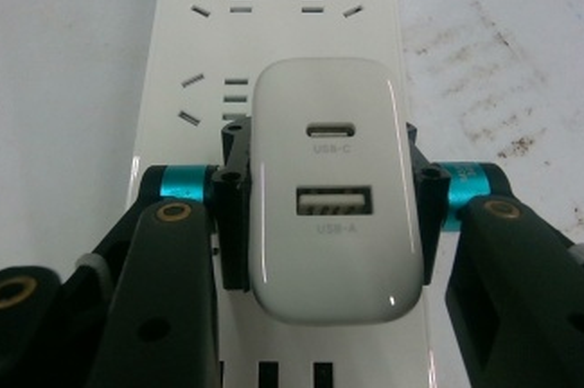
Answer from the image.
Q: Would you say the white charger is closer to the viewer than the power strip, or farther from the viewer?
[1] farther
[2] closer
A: 2
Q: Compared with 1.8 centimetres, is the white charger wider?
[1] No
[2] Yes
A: 2
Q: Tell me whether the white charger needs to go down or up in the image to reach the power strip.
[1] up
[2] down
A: 1
